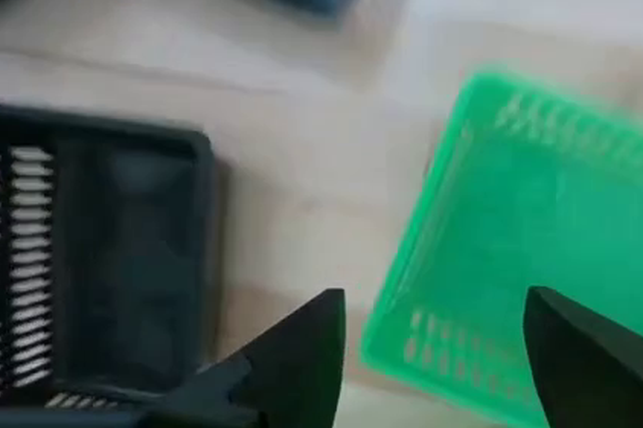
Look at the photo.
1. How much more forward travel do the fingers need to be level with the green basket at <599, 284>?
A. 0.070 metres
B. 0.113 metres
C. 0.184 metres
B
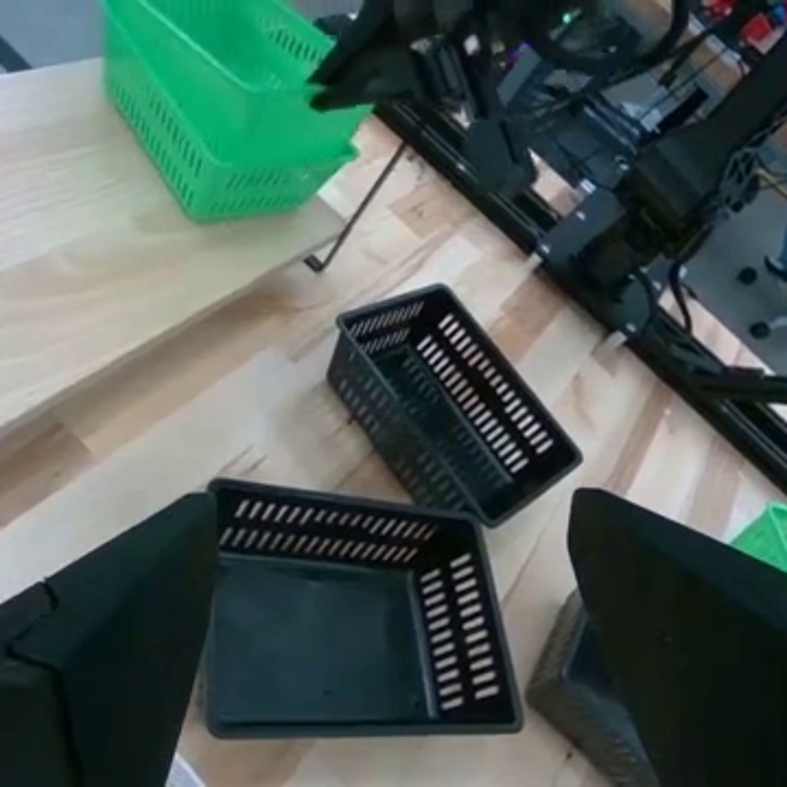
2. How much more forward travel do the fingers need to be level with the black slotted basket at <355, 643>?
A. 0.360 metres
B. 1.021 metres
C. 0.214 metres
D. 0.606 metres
C
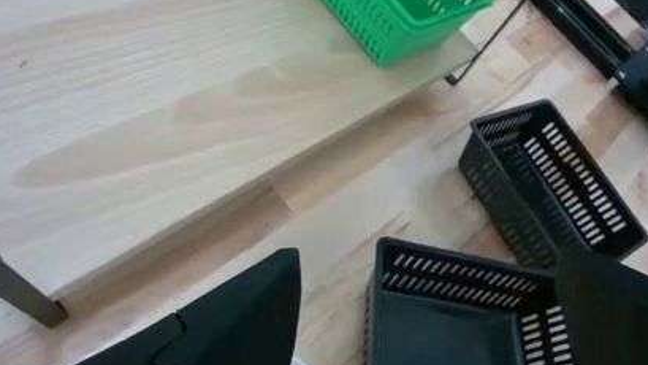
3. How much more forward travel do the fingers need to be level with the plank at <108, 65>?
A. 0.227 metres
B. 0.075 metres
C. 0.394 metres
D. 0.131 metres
A
